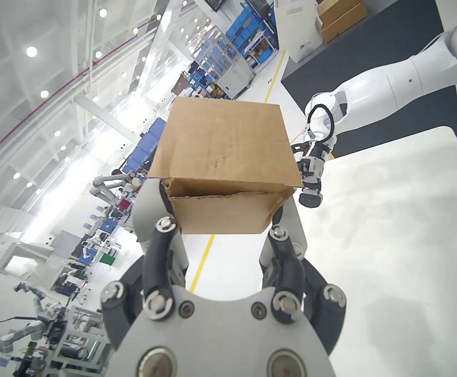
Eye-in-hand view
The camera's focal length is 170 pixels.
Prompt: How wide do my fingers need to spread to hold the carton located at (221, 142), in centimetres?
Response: 7.9 centimetres

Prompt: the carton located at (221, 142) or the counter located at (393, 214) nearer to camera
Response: the carton

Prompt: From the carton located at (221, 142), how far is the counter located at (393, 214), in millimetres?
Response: 597 millimetres

